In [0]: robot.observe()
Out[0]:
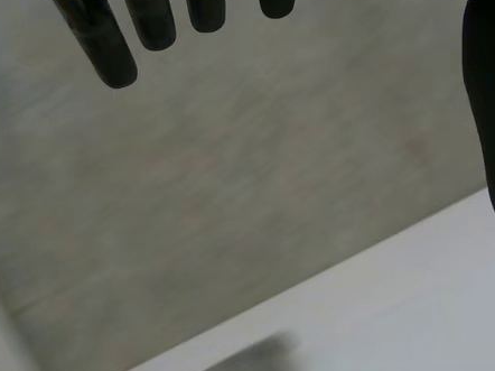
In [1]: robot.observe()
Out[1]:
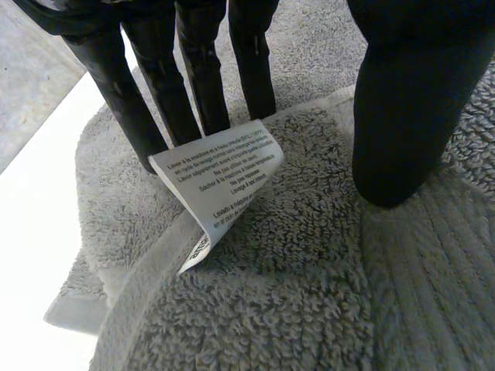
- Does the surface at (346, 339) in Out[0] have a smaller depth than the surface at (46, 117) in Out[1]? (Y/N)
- Y
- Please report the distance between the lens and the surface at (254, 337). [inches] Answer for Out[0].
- about 21.3 inches
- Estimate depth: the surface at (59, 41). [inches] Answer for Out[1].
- about 20.7 inches
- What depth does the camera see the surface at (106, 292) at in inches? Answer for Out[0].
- about 23.2 inches
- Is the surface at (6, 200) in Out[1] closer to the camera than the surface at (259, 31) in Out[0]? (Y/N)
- Y
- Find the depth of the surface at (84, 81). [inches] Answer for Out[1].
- about 20.8 inches
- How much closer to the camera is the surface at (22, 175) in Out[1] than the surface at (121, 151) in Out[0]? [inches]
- 6.6 inches
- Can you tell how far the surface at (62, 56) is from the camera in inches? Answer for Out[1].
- about 20.9 inches
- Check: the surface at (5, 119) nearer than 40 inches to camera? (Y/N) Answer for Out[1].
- Y
